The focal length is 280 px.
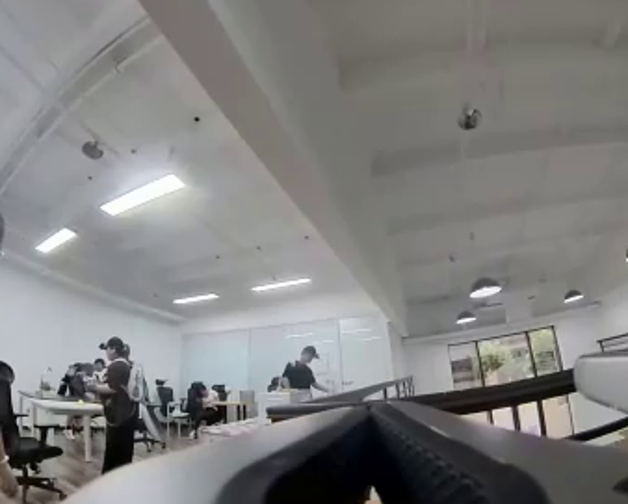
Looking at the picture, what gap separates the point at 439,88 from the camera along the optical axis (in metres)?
2.48

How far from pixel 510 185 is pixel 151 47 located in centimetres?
470.4

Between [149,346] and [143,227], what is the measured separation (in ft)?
10.91

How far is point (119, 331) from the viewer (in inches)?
224.79

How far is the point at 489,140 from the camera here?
307.9cm

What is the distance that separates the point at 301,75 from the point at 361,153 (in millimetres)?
1710

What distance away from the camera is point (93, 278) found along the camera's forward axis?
5.16 meters

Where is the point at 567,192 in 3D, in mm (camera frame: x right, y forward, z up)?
(4256, 3635, 1115)

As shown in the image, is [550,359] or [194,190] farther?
[550,359]

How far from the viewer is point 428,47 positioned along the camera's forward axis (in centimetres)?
207.4

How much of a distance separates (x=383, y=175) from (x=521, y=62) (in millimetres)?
2116

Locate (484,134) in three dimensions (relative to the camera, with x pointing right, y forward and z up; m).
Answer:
(2.041, 2.970, 1.491)

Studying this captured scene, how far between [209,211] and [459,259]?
4836mm

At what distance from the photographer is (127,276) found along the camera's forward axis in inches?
232.17

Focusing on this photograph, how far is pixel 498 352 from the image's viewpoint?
5.32 metres

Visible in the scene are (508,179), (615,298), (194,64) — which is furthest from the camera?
(615,298)

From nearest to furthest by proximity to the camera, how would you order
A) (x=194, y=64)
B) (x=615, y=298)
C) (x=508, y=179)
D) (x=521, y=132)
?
(x=194, y=64), (x=521, y=132), (x=508, y=179), (x=615, y=298)

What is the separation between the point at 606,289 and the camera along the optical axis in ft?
15.48

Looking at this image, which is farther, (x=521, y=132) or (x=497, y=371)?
(x=497, y=371)

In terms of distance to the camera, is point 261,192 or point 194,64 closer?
point 194,64

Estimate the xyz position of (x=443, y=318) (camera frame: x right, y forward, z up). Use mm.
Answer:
(3080, 6161, -1600)

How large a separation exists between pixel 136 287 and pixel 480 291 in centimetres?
704.9

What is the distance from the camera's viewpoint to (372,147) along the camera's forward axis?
10.867 feet
